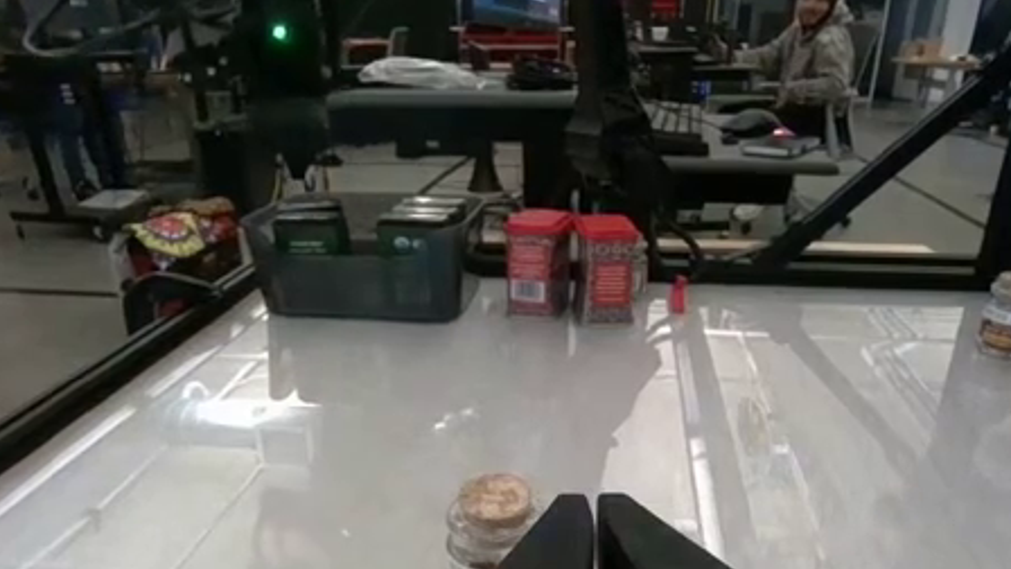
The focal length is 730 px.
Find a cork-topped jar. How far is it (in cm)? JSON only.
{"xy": [493, 511], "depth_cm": 28.1}
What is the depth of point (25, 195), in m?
4.368
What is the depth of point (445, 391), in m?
0.513
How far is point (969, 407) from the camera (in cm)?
49.2
